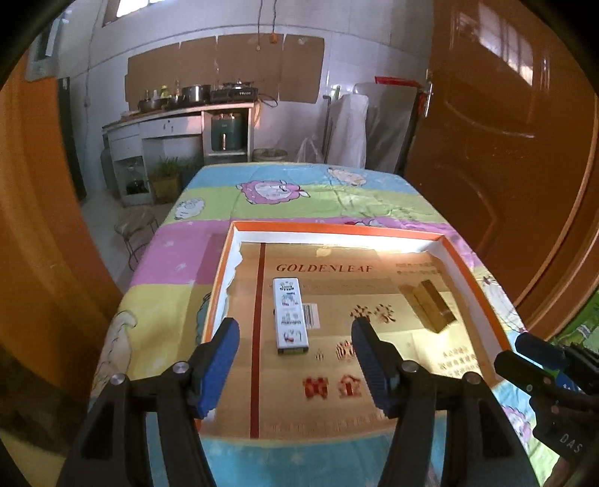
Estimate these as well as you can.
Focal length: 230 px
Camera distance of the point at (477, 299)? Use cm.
~21.7 cm
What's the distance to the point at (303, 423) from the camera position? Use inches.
~5.5 in
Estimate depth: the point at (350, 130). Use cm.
~119.0 cm
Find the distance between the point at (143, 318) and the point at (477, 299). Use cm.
~37.6 cm
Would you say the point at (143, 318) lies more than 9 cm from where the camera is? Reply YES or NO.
YES
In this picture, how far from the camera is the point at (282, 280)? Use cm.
~22.2 cm
